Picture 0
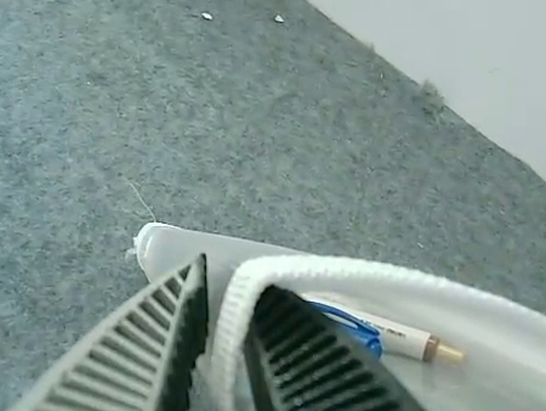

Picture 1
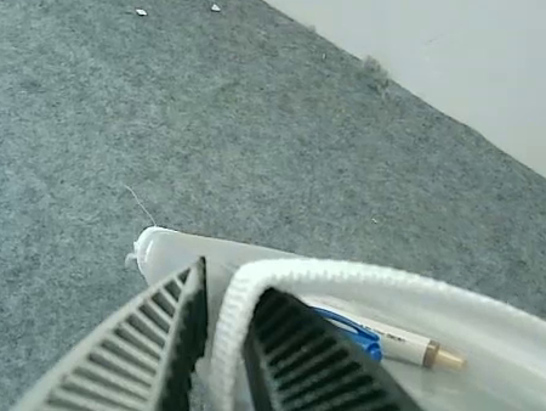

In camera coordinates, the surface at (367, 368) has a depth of 96mm.
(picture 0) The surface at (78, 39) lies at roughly 430mm from the camera.
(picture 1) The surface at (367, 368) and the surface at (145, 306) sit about 50mm from each other.
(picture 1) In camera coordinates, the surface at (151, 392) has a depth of 93mm.
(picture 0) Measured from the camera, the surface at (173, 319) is 113mm away.
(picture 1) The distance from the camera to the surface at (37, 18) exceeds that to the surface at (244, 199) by 54mm.
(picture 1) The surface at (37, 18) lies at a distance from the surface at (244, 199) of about 206mm.
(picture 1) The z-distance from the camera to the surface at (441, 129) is 419mm.
